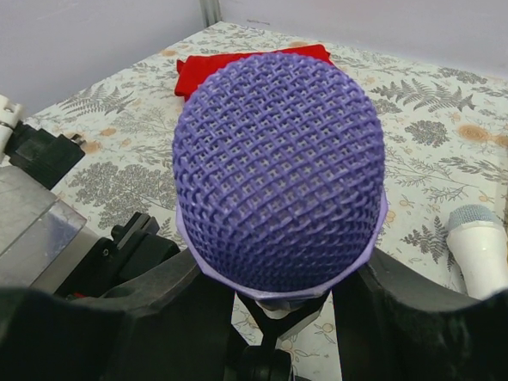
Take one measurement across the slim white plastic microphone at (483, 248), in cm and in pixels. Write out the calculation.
Physical size ~ 4.6 cm
Edges: (456, 260), (506, 239)
Apparent size = sqrt((506 - 456)**2 + (260 - 239)**2) = 54 px
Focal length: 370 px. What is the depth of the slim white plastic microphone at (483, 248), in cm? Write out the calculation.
Distance from the camera = focal length * physical size / apparent size = 370 * 4.6 / 54 = 31.5 cm
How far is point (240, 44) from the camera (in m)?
0.76
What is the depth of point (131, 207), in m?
0.42
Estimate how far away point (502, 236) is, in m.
0.32
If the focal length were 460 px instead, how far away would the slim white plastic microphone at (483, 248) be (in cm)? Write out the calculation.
Distance from the camera = focal length * physical size / apparent size = 460 * 4.6 / 54 = 39.2 cm
